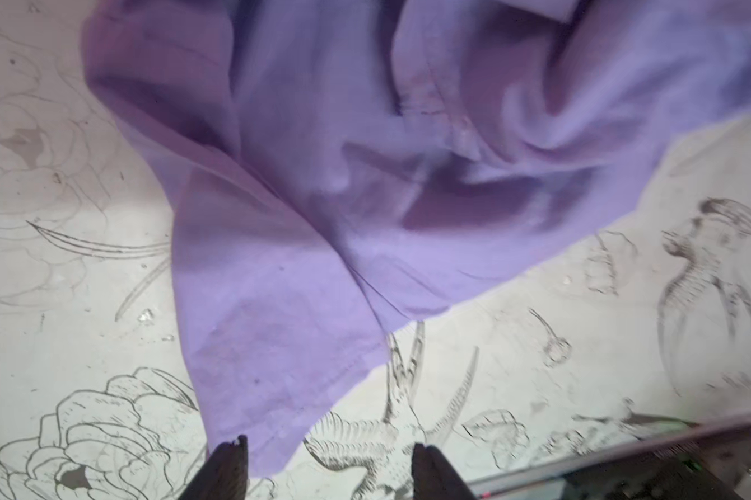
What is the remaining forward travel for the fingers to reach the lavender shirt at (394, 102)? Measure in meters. 0.098 metres.
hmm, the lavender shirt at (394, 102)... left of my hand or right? Right.
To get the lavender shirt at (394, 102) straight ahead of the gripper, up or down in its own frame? Up.
